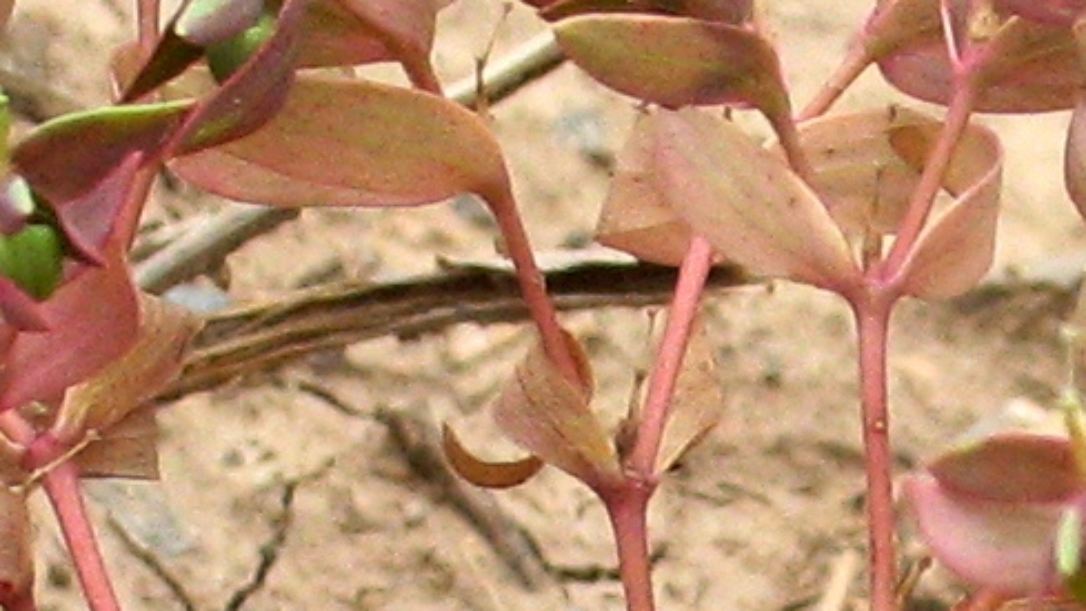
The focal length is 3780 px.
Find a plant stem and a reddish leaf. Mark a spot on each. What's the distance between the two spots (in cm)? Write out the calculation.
Plant stem: pixel (878, 481), depth ≈ 16.0 cm
Reddish leaf: pixel (354, 149), depth ≈ 16.1 cm
Gap across the image ≈ 2.6 cm
Depth gap = 16.1 − 16.0 = 0.1 cm
Straight-line distance = √(gap across the image² + depth gap²) = √(2.6² + 0.1²) = 2.6 cm
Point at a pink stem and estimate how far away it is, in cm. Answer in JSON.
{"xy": [638, 589], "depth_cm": 16.6}
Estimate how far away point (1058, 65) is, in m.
0.16
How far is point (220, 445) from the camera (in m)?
0.22
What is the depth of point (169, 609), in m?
0.21
